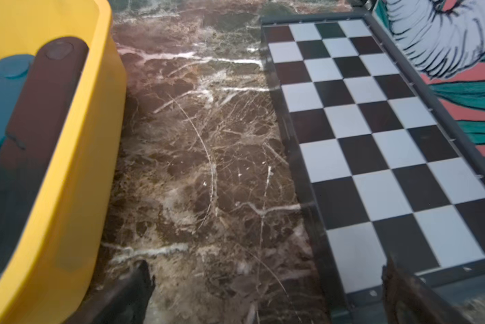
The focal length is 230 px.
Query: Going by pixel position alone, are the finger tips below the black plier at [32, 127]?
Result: yes
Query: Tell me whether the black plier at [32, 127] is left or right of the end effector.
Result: left
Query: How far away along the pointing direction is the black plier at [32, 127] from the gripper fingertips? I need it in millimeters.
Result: around 50 mm
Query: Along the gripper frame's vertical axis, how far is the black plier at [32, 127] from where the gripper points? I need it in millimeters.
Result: up: 38 mm
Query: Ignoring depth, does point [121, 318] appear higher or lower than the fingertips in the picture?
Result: lower
